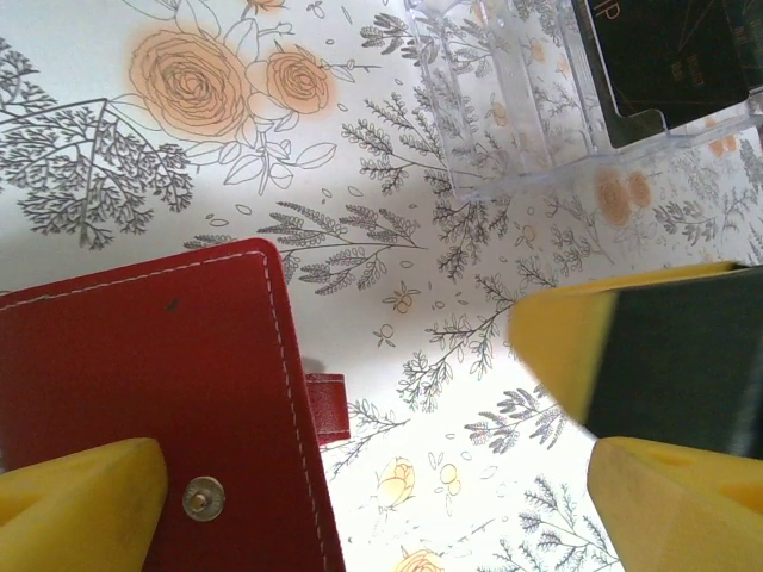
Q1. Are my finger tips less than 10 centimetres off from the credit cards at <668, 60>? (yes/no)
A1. No

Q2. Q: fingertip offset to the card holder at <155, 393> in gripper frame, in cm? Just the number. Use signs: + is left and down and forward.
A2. (5.0, -1.0, 0.7)

